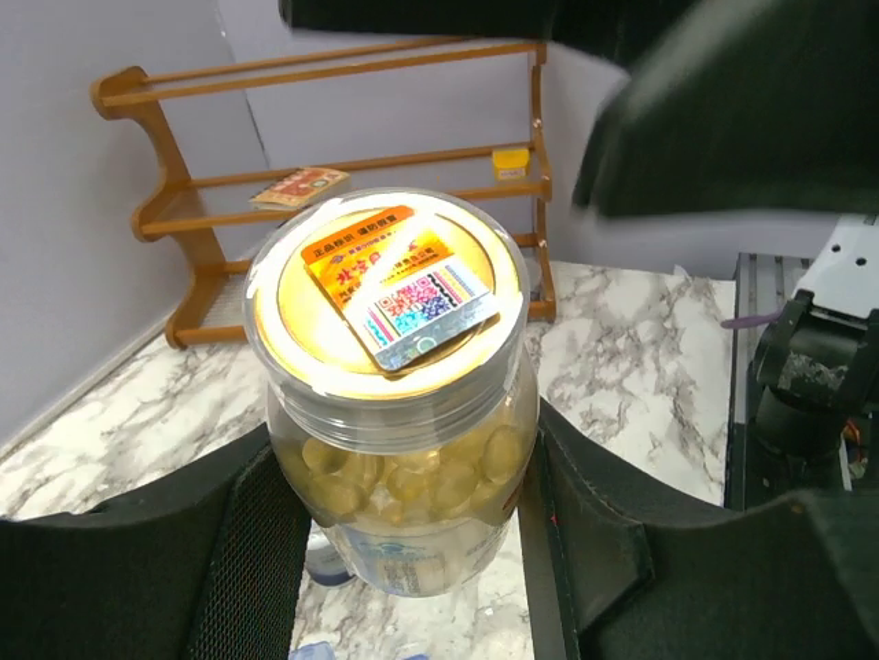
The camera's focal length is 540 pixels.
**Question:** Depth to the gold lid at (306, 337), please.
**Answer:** Depth: 67 millimetres.

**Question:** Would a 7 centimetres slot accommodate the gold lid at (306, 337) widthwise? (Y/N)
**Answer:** Y

